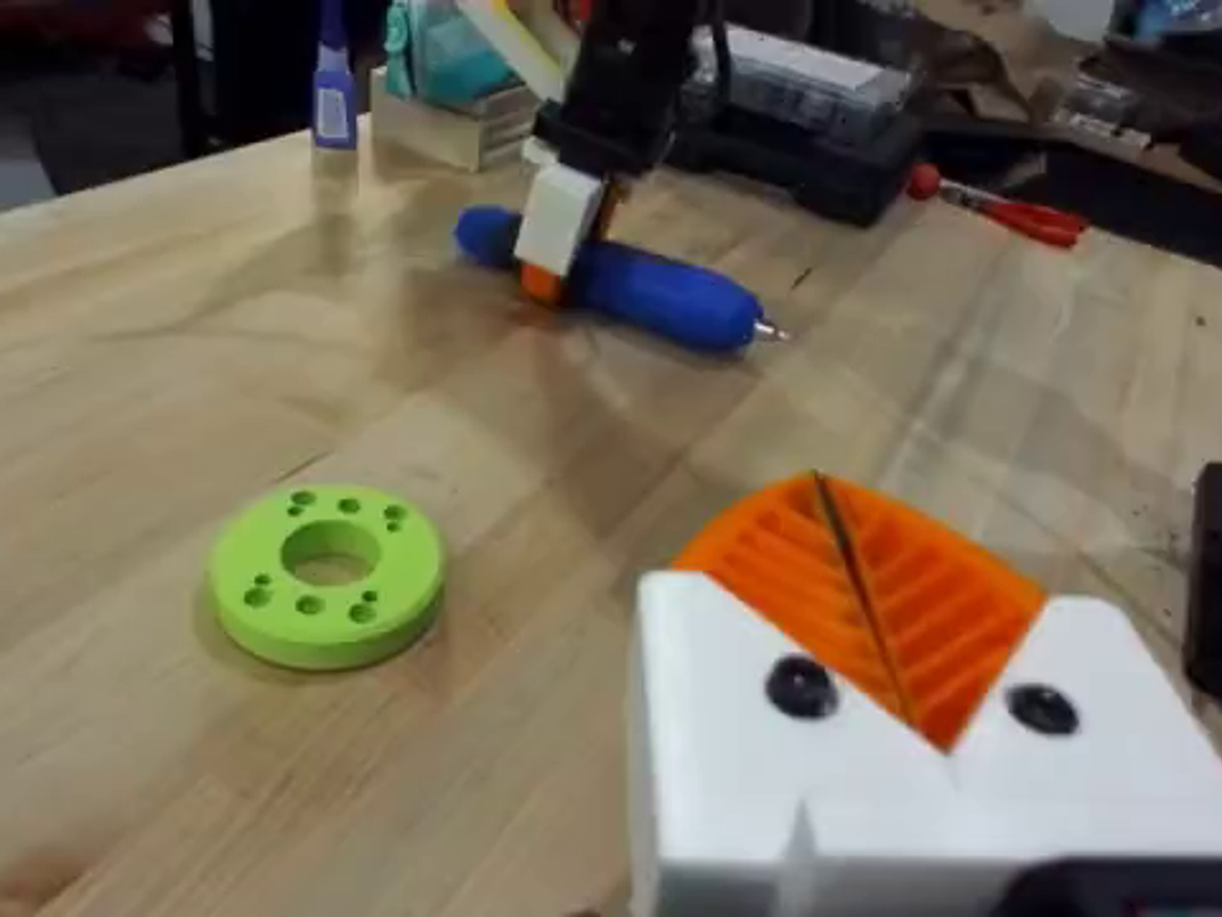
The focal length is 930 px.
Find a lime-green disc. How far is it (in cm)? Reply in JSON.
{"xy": [342, 622], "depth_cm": 33.7}
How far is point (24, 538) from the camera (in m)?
0.373
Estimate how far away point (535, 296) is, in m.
0.580
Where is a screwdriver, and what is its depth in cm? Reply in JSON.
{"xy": [660, 294], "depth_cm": 55.5}
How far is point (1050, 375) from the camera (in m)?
0.619
